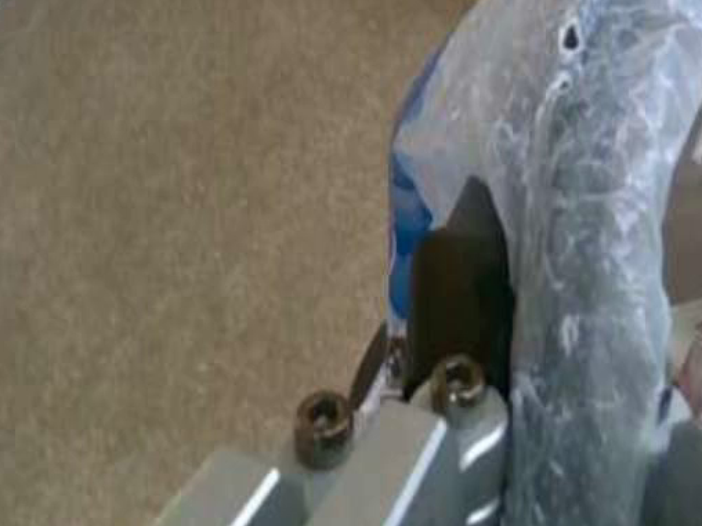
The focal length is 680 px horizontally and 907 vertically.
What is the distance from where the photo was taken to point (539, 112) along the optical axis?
0.095 metres

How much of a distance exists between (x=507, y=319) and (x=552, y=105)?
27 millimetres

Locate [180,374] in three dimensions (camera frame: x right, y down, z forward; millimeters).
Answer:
(-124, 62, 525)

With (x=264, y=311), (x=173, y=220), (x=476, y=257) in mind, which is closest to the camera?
(x=476, y=257)

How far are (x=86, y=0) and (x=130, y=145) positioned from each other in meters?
0.177

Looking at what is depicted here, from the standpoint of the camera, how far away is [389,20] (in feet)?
1.975

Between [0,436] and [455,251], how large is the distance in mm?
533

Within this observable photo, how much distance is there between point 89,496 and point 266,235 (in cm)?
18.7

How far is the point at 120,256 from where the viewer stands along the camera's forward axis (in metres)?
0.585

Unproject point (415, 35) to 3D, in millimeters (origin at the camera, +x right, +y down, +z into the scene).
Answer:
(58, -152, 587)

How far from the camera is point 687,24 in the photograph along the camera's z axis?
0.285ft

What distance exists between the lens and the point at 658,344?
3.37 inches

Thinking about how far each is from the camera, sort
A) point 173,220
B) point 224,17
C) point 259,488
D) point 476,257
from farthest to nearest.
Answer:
1. point 224,17
2. point 173,220
3. point 476,257
4. point 259,488

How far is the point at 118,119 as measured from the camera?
25.52 inches

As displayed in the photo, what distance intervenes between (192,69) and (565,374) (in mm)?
604

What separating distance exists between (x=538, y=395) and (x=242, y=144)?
52.6 cm

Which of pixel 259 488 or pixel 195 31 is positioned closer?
pixel 259 488

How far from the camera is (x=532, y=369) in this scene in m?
0.092

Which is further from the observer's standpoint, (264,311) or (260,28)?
(260,28)

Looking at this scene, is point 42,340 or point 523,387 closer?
point 523,387

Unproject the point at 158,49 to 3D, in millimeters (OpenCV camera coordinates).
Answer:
(-183, -156, 672)

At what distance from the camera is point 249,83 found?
0.621 meters

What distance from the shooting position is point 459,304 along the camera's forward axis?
10.6cm
